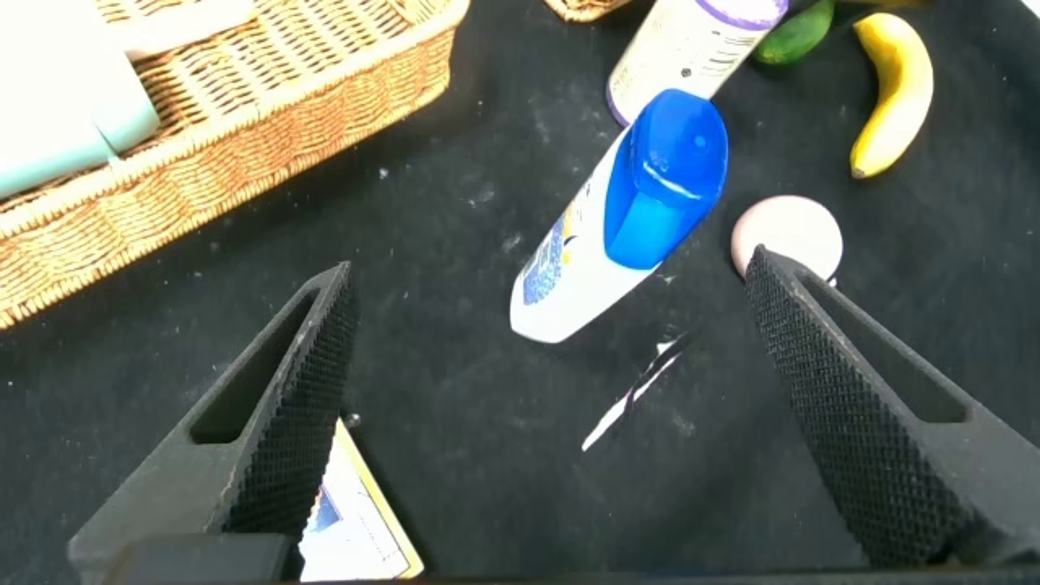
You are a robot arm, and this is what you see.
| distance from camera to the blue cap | 6.5 inches |
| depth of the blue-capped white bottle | 6.6 inches |
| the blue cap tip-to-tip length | 2.4 inches |
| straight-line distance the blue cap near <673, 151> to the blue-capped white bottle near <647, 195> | 0.6 inches |
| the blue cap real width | 1.4 inches |
